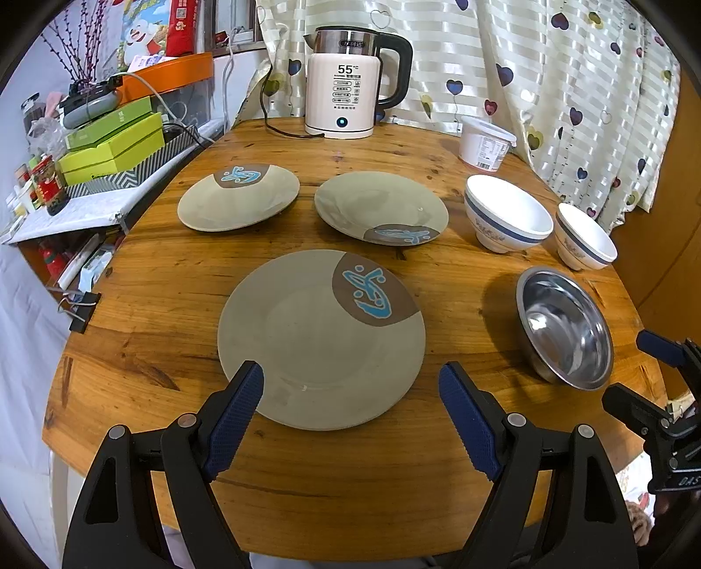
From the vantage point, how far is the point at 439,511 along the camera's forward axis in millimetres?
122

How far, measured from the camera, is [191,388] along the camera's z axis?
16.1cm

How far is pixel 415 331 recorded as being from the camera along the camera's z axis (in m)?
0.192

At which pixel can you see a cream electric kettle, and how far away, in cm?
[344,88], 38.4 cm

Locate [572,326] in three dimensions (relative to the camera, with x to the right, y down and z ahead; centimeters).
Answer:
(23.4, 3.5, 20.8)

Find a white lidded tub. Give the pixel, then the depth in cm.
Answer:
(484,145), 39.7 cm

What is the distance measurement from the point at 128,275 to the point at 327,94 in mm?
437

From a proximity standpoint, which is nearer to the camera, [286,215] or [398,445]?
[398,445]

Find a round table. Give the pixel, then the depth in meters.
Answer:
(145, 363), 0.166 meters

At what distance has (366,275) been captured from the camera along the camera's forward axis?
224 mm

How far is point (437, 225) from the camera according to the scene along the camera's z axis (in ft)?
0.882

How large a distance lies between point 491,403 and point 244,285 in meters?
0.189

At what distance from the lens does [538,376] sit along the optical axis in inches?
7.25

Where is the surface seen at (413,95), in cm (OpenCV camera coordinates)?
(16.3, -49.8, 52.7)

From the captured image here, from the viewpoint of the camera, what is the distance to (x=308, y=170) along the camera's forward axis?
0.361 meters

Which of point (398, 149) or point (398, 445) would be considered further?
point (398, 149)

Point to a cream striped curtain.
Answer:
(548, 88)

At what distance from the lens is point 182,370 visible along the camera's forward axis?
0.169 m

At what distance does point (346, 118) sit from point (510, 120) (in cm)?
46.6

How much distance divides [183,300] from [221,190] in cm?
16.9
